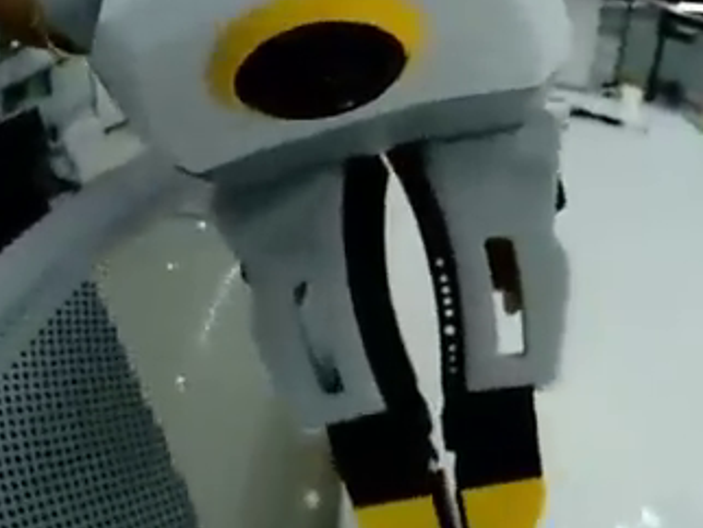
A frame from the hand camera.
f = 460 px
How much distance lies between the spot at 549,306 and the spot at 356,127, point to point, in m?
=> Around 0.056m
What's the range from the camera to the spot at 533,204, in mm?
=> Around 93mm
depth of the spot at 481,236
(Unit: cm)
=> Around 9.7cm
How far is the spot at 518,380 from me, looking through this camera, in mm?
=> Around 98mm
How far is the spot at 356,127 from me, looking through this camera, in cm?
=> Around 8.9cm
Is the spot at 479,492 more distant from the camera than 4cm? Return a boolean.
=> True
